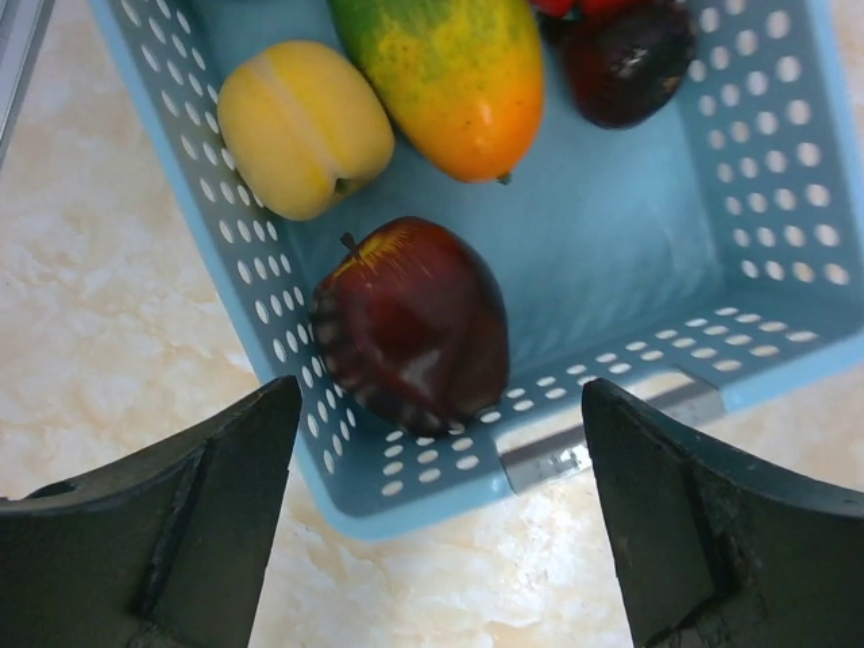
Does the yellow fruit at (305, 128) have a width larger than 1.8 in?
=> Yep
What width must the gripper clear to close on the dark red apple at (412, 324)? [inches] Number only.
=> 3
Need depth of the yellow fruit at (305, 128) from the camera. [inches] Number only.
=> 7
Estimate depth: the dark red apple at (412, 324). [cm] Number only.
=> 18
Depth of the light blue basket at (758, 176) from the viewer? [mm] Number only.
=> 203
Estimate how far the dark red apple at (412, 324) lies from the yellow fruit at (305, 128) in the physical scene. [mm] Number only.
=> 79
